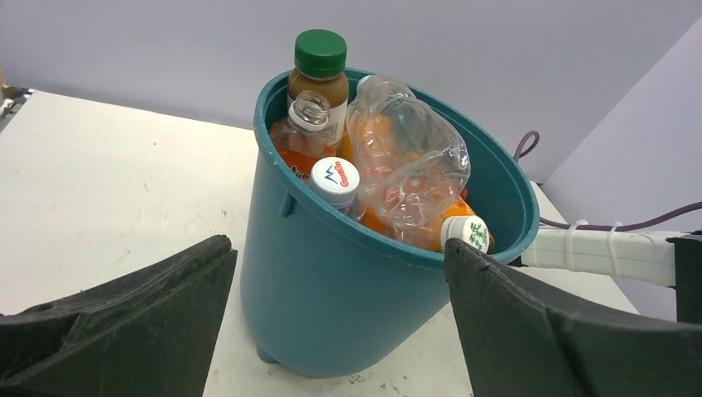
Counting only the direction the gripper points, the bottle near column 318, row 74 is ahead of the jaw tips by 16 cm.
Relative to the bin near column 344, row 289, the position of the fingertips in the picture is higher.
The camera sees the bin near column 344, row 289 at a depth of 25 cm.
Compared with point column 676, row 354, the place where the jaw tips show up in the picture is higher.
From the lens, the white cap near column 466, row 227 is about 22 cm away.
